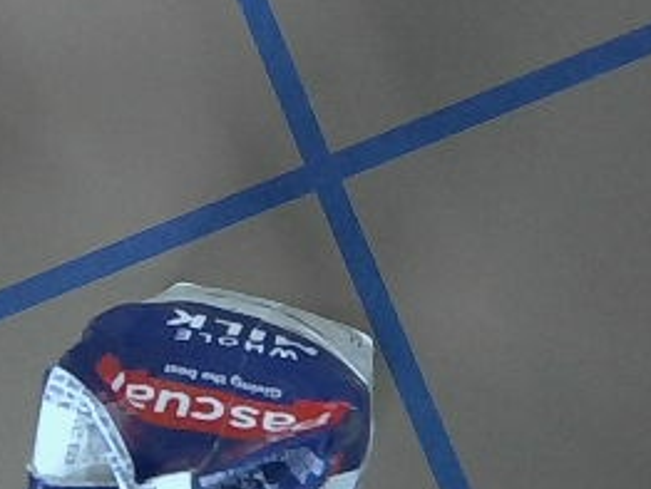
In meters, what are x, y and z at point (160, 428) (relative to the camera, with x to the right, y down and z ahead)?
(-0.035, 0.039, 0.243)

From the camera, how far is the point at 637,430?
0.41 m

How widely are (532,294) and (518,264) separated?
0.01 meters

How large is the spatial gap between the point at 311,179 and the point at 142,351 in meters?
0.16

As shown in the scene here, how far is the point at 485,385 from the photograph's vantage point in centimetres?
41.5

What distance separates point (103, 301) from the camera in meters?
0.42

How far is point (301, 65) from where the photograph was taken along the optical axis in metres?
0.41

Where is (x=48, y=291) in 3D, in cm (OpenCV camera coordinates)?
(-10.1, 1.7, 41.6)

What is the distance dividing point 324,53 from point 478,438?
0.481 feet

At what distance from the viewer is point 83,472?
217mm

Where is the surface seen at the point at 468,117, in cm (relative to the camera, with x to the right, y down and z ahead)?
(5.0, -4.5, 41.4)

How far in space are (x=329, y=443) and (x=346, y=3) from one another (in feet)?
0.77

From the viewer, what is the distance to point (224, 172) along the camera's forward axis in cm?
41.5

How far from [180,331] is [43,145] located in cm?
16.6

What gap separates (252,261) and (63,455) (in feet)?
0.68

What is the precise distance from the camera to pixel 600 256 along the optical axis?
414 mm

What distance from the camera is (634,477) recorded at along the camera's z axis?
0.41 meters

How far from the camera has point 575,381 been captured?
0.41 meters
